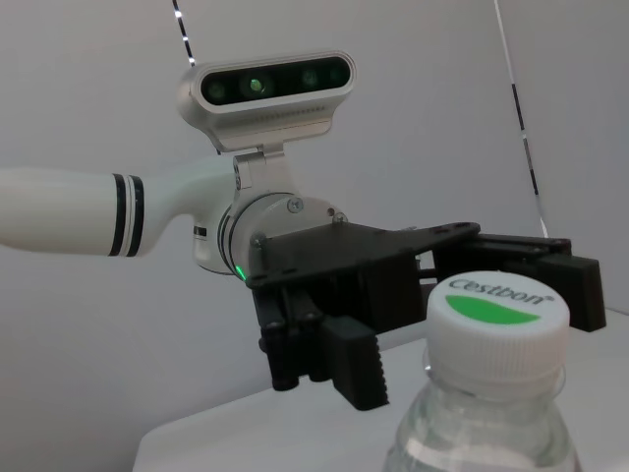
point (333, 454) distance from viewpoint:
56.5 cm
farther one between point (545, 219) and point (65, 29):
point (545, 219)
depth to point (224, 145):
31.4 cm
